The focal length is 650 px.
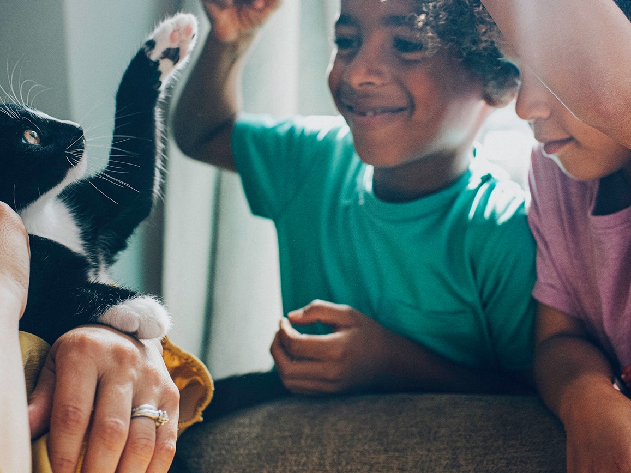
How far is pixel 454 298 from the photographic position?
0.86m

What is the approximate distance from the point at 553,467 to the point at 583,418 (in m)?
0.06

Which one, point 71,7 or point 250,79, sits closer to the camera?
point 71,7

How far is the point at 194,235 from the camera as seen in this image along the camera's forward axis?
31.4 inches

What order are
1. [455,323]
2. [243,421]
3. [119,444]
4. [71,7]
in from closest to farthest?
[119,444], [71,7], [243,421], [455,323]

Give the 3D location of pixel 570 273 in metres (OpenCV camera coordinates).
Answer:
(0.29, 0.04, 0.78)

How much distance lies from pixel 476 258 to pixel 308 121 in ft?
1.00

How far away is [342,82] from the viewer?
2.76 ft

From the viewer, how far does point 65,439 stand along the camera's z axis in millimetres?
446

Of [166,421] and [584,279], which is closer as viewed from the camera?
[166,421]

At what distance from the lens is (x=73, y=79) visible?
0.59 meters

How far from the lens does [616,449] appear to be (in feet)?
1.98

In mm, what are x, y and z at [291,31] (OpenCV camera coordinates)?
(-32, -272, 843)

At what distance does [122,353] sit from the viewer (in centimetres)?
50

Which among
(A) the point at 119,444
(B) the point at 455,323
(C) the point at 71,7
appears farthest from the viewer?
(B) the point at 455,323

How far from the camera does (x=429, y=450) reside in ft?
2.17

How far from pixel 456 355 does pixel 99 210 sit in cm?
50

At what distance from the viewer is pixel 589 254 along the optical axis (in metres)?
0.77

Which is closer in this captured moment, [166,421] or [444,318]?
[166,421]

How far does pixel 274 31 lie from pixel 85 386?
535 millimetres

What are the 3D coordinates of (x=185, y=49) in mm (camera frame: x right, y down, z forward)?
(-134, -193, 647)

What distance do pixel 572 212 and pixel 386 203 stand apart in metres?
0.24

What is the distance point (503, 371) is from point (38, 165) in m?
0.63
